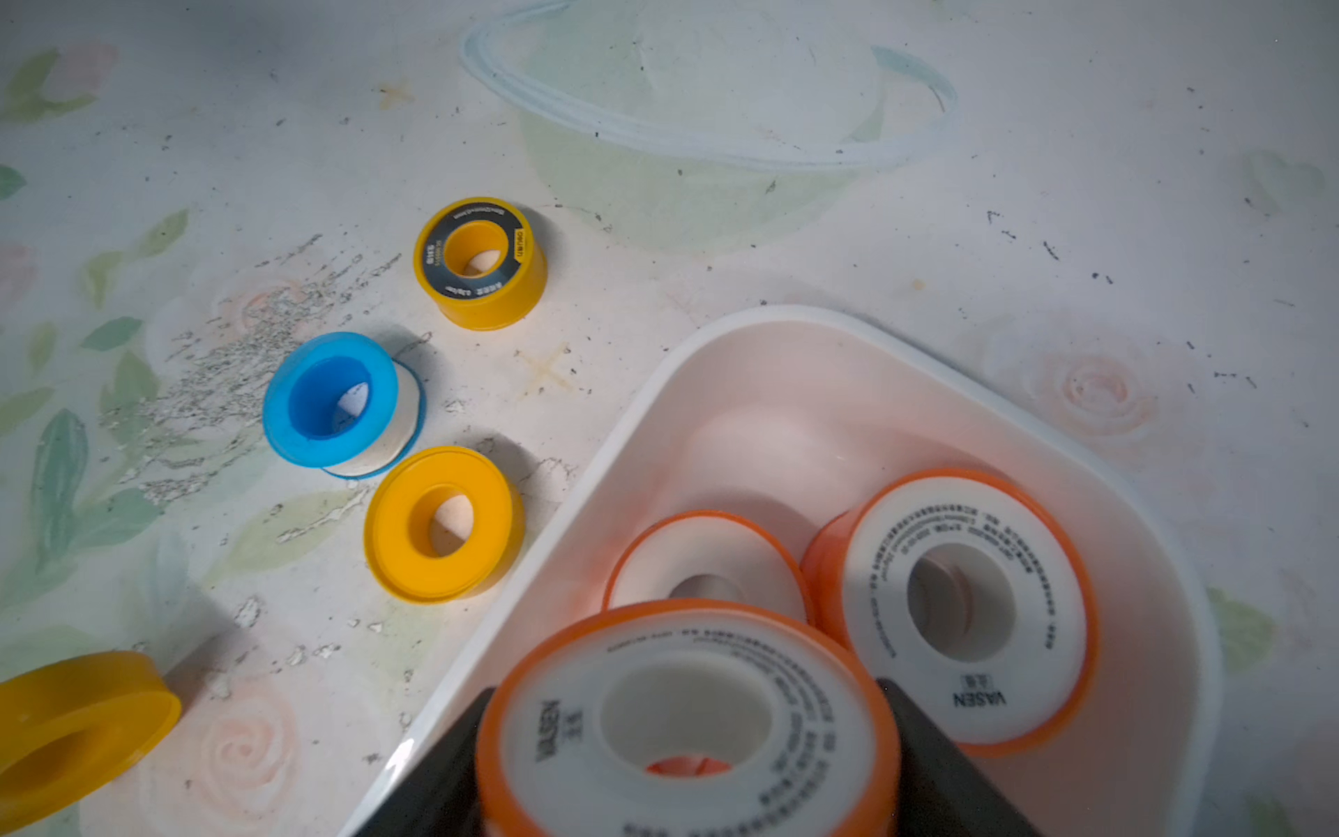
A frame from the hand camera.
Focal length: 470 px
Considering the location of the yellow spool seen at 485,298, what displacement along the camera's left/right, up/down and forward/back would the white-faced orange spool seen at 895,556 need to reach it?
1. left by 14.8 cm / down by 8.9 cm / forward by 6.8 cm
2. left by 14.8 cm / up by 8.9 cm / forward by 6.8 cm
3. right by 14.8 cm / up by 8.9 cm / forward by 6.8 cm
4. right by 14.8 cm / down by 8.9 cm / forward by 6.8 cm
2.

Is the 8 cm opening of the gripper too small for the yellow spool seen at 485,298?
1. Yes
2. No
2.

